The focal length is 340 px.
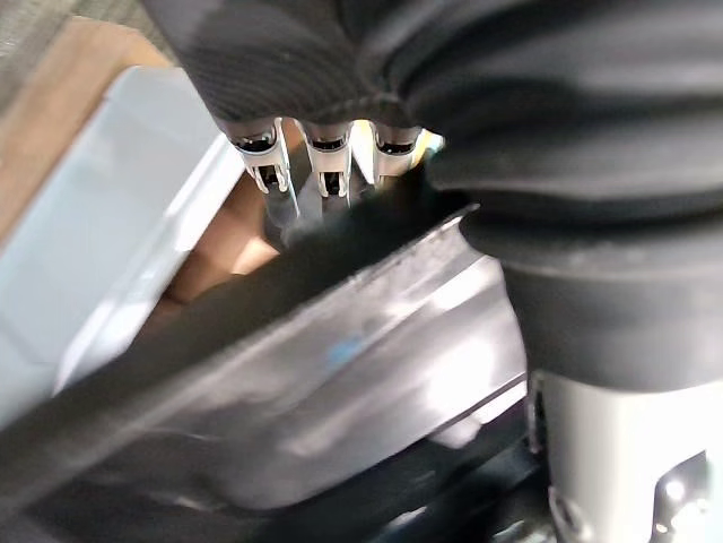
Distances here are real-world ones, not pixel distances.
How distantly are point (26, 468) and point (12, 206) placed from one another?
589mm

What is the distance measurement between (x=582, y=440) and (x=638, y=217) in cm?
4.2

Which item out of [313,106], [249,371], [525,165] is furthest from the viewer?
[249,371]

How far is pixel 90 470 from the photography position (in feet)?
0.26

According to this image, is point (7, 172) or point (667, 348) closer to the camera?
point (667, 348)

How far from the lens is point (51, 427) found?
2.61 inches

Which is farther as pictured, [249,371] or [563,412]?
[249,371]

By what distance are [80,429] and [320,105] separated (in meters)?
0.09

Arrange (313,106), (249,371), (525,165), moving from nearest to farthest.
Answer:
(525,165), (313,106), (249,371)

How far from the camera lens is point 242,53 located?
7.3 centimetres

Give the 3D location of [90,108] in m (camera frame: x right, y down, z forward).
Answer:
(-0.379, -0.234, 0.461)

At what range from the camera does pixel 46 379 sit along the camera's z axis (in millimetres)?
330

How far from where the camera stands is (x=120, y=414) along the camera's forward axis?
6.4 centimetres

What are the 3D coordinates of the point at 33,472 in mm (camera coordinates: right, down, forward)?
(-68, 38, 68)

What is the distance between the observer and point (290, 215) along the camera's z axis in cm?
15.7

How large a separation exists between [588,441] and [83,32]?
0.75m

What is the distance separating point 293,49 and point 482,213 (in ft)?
0.17

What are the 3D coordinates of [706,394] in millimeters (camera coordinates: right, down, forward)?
(54, 18, 55)

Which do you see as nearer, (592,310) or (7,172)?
(592,310)

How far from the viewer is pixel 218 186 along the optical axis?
1.038 ft

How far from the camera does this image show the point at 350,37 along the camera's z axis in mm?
62

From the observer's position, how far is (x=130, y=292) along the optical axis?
0.990ft

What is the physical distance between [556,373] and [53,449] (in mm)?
98
